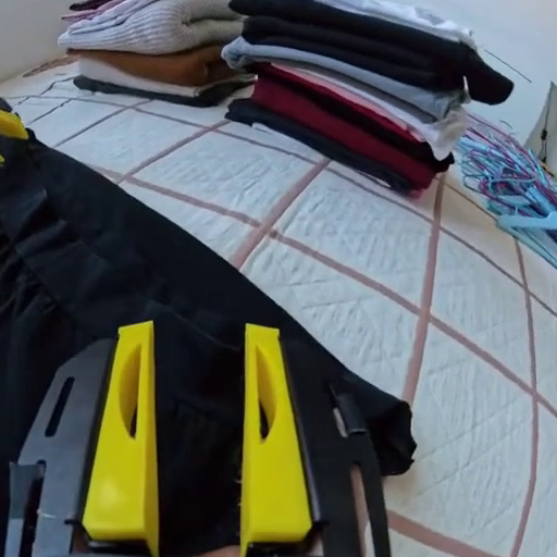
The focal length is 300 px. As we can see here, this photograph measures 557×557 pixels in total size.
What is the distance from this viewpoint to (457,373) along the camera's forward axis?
0.918 feet

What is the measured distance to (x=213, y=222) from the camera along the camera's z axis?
329 millimetres

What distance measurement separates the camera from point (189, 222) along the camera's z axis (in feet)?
1.058

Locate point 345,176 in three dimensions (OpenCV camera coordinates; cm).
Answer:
(10.5, -15.8, 47.4)

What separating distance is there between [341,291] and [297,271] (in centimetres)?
4.7

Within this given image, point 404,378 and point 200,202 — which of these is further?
point 200,202

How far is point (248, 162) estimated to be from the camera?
437 mm

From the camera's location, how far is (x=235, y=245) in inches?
12.27

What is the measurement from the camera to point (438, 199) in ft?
1.729

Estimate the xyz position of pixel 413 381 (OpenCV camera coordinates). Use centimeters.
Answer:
(12.7, 8.4, 25.9)

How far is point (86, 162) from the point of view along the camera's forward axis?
386 millimetres

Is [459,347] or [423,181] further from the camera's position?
[423,181]

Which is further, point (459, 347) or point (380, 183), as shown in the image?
point (380, 183)

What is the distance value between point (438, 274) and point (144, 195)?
370mm

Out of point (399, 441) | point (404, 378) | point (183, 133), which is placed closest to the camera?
point (399, 441)

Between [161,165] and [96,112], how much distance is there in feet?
0.987

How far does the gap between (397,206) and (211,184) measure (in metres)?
0.270

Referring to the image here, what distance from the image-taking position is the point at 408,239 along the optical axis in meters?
0.404

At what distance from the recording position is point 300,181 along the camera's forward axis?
0.431m

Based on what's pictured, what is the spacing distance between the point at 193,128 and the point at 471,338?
0.505 metres

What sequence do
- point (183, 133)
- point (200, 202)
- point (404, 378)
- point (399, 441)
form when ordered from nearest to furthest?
point (399, 441), point (404, 378), point (200, 202), point (183, 133)

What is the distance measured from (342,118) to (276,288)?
323 mm

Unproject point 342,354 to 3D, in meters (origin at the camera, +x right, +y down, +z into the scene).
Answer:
(0.056, 0.062, 0.256)
